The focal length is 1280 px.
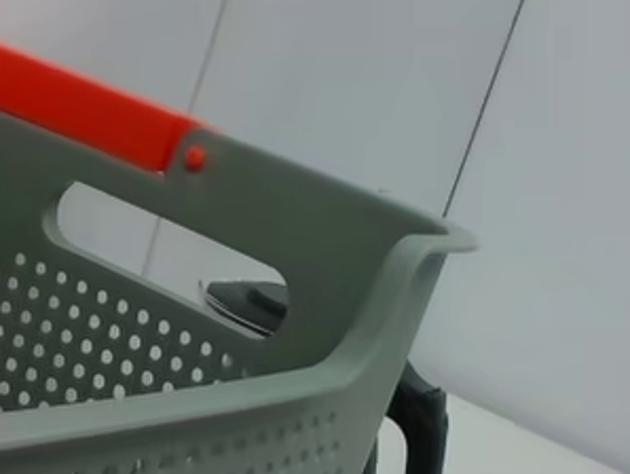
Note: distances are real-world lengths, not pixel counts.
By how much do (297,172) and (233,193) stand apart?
0.026 meters

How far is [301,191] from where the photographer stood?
43.5 centimetres

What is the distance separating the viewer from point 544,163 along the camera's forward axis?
974 millimetres

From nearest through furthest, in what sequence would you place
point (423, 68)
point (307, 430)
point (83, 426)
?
point (83, 426) → point (307, 430) → point (423, 68)

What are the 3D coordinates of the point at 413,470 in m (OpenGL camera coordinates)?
(0.041, -0.098, -0.539)

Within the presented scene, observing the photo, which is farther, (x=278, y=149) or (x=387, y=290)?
(x=278, y=149)

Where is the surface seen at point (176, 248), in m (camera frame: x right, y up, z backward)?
(-0.077, -0.006, -0.709)

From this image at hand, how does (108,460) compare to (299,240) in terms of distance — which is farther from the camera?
(299,240)

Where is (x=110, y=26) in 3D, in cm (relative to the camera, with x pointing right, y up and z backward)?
(-9.5, 9.8, -60.2)

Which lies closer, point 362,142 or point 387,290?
point 387,290

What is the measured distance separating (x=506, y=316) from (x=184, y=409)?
29.42 inches

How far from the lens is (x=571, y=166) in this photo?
0.965 meters

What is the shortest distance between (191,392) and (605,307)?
72.0cm

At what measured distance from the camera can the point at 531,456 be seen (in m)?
0.903

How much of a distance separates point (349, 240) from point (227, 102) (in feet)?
0.969

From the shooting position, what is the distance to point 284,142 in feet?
2.516

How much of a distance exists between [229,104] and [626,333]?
1.276 feet

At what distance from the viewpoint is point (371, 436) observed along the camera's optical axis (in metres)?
0.385

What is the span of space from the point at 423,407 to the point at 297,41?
0.922ft

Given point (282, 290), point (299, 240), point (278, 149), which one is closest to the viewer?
point (299, 240)

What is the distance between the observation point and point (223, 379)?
0.450 metres

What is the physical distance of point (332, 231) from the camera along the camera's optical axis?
1.401 feet

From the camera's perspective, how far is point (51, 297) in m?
0.484
